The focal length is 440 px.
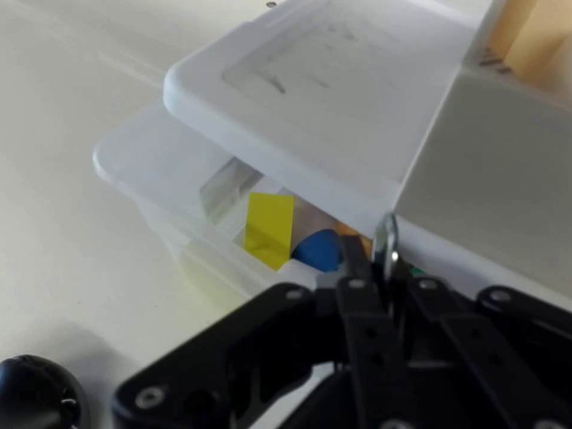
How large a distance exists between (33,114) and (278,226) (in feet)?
0.763

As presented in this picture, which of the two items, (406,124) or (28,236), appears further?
(28,236)

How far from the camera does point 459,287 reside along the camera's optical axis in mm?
158

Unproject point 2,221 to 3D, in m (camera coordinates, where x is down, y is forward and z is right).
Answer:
(0.005, 0.293, -0.190)

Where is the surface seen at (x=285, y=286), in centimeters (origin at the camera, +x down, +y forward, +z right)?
(2.0, 12.1, 0.0)

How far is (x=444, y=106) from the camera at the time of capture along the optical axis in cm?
13.2

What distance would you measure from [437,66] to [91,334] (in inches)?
9.72

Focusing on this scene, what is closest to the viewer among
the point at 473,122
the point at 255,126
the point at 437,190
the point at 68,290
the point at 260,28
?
the point at 473,122

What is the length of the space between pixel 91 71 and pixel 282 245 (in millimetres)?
259

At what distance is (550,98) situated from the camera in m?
0.119

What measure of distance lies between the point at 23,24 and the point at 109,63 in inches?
4.26

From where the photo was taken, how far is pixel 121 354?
0.248 metres

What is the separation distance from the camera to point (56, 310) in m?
0.259

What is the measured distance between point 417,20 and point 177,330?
239 millimetres

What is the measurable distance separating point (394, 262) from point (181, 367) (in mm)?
80

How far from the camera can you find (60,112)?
36.3 cm

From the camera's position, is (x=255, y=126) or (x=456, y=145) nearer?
(x=456, y=145)

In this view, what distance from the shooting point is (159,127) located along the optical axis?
212mm

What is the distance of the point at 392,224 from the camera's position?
0.525 ft

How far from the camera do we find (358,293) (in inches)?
4.79

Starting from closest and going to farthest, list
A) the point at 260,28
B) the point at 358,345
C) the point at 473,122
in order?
1. the point at 358,345
2. the point at 473,122
3. the point at 260,28

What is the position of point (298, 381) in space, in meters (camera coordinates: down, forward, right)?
(0.046, 0.121, 0.003)
